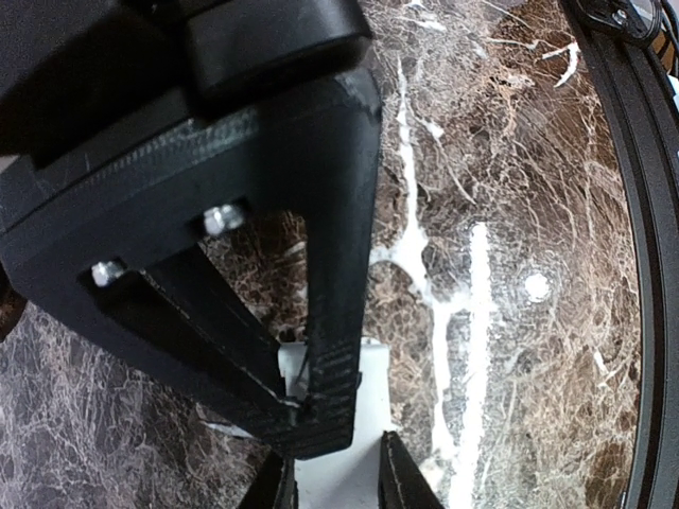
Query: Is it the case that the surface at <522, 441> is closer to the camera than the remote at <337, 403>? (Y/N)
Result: N.
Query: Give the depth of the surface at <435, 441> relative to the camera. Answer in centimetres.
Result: Roughly 11.4 centimetres from the viewpoint.
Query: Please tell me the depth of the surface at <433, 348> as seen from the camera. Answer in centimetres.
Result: Close to 12.4 centimetres.
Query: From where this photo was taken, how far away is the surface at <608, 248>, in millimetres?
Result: That's 130 millimetres.
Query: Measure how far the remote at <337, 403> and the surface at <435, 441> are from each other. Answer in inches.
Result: About 2.5 inches.
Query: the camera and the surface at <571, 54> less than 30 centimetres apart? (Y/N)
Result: Y.
